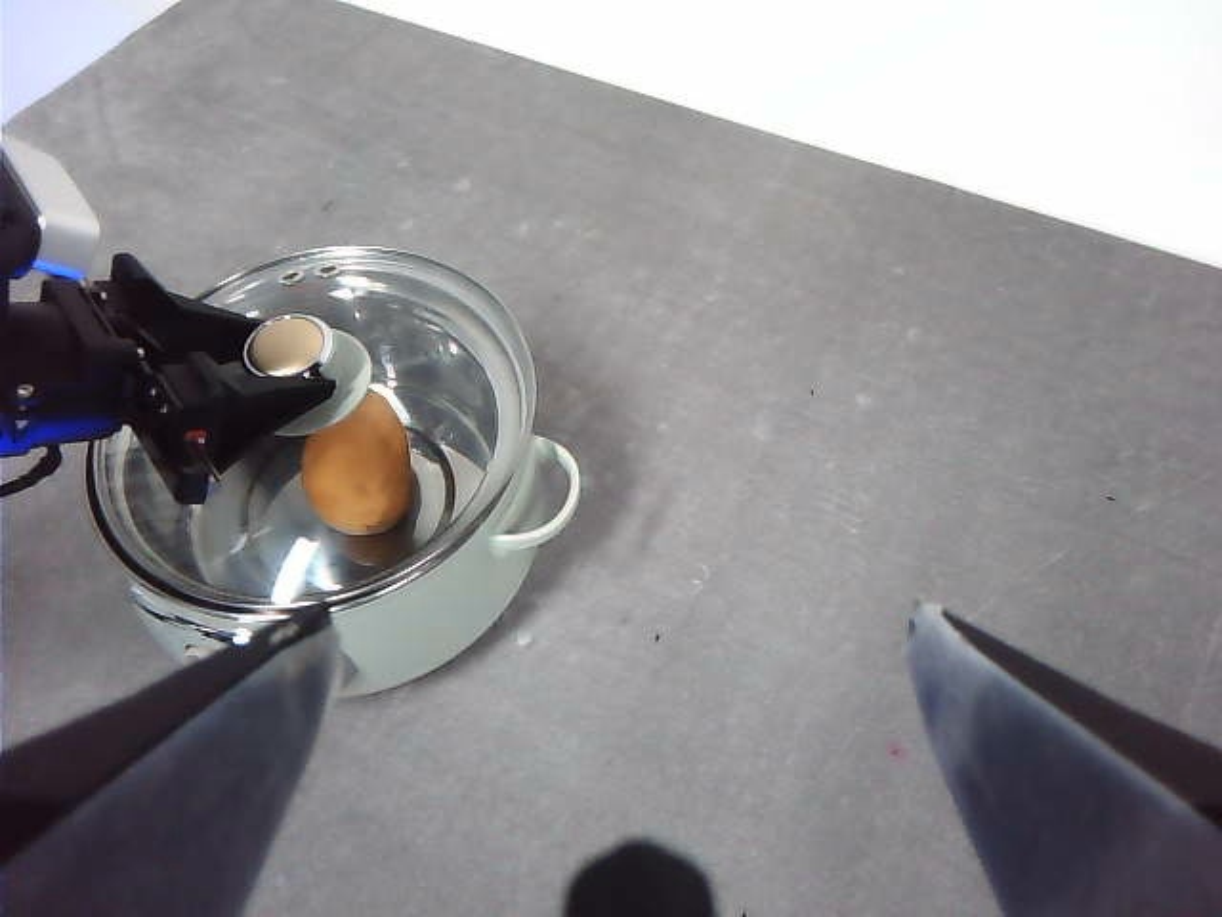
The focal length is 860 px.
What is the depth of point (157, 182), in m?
0.778
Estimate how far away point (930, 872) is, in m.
0.484
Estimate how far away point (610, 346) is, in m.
0.689
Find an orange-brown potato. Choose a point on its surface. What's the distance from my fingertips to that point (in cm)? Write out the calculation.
Where the fingertips would meet: pixel (625, 621), depth ~ 13.4 cm
Orange-brown potato: pixel (358, 459), depth ~ 49.7 cm
Forward = object depth - fingertip depth = 49.7 - 13.4 = 36.3 cm
Right of the fingertips ~ -15.5 cm
Down from the fingertips ~ -2.4 cm
Straight-line distance = sqrt(forward**2 + right**2 + down**2) = sqrt(36.3**2 + (-15.5)**2 + (-2.4)**2) = 39.5 cm
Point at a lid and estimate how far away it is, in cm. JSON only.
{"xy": [243, 553], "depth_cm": 54.9}
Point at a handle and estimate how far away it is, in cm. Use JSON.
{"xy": [548, 449], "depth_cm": 49.5}
